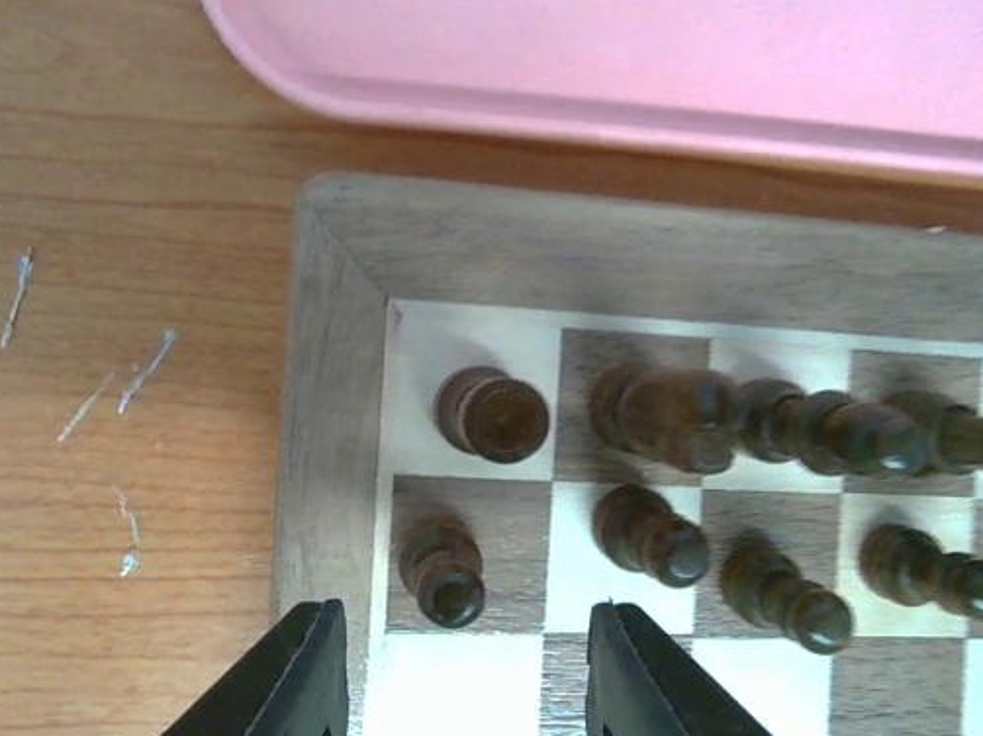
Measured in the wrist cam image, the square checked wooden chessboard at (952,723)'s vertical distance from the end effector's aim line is 6.2 cm down.
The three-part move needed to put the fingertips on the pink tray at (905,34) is 10.4 cm right, 6.9 cm up and 12.7 cm forward.
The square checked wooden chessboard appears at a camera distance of 16.0 cm.
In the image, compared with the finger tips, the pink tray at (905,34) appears higher.
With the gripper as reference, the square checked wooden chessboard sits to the right.
